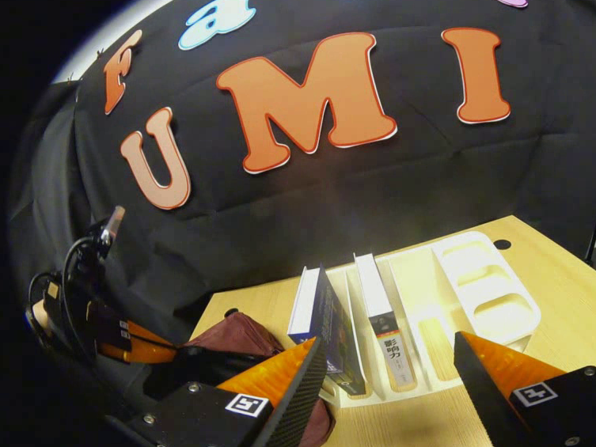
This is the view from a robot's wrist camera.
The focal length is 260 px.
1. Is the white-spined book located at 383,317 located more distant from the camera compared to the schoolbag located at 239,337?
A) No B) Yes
A)
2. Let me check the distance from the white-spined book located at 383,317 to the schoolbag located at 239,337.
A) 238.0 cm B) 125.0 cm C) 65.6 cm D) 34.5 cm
D)
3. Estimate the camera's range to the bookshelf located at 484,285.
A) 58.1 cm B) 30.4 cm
B)
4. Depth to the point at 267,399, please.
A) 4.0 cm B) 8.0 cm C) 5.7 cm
B)
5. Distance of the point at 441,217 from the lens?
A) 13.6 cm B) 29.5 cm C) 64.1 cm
C)
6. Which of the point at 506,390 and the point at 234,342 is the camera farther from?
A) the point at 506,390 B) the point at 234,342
B)
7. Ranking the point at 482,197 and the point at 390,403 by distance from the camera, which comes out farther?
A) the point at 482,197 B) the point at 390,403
A)
